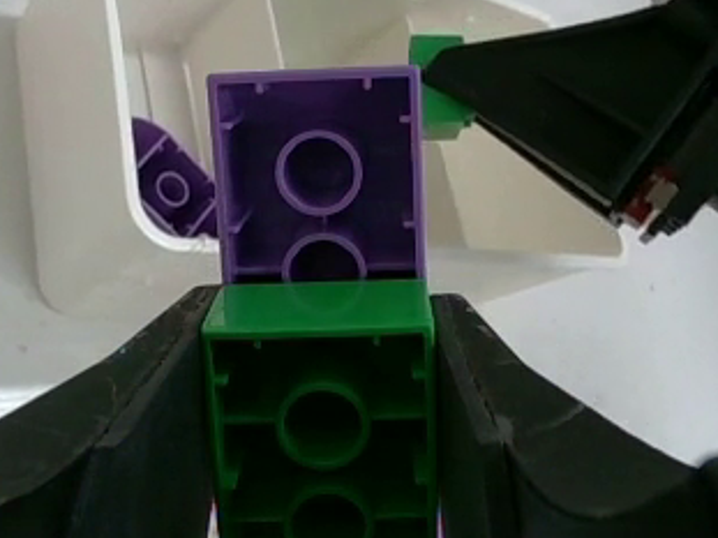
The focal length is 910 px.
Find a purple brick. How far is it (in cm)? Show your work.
Pixel: (317, 153)
Opposite edges: (218, 178), (421, 172)
Apparent span = √((421 - 218)² + (178 - 172)²) = 203 px
Actual span ≈ 3.2 cm
Depth = focal length × actual span / apparent span = 910 × 3.2 / 203 = 14.3 cm
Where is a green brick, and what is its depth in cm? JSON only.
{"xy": [317, 365], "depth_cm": 12.8}
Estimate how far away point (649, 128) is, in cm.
28.4
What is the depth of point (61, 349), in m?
0.324
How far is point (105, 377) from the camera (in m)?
0.103
